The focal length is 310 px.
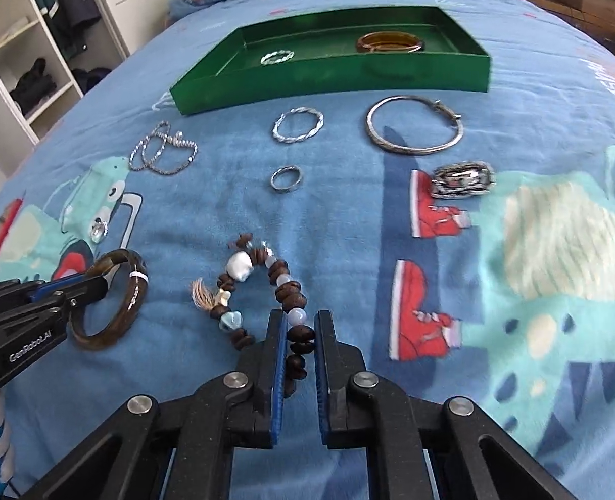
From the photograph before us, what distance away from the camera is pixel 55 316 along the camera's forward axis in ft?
0.421

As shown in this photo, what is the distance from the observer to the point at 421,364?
0.389 ft

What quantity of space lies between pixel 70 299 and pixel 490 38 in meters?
0.528

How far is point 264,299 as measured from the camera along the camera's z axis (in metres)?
0.152

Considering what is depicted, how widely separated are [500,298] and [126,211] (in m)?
0.266

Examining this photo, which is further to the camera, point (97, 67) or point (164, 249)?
point (97, 67)

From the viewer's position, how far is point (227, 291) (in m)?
0.148

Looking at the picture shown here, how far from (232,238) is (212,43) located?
498 millimetres

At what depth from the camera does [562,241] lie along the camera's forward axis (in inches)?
4.94

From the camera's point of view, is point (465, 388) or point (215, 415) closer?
point (215, 415)

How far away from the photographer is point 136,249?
0.200m

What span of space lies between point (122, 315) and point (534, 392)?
0.219 meters

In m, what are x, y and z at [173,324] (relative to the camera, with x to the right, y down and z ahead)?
(-0.073, 0.041, 0.157)

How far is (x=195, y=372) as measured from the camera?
138mm

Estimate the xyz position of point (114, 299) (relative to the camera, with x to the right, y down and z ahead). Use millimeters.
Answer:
(-130, 34, 179)

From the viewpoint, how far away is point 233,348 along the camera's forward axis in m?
0.142

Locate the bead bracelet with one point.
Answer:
(266, 292)

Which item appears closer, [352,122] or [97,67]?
[352,122]
